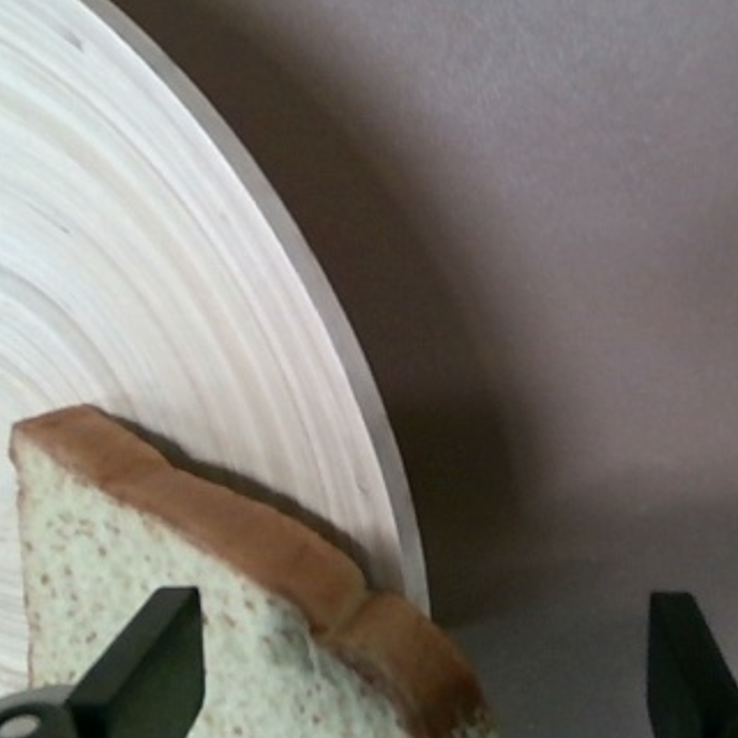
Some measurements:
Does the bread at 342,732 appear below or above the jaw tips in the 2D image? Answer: Below
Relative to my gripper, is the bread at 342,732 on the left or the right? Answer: Left
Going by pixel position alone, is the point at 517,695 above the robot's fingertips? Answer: No
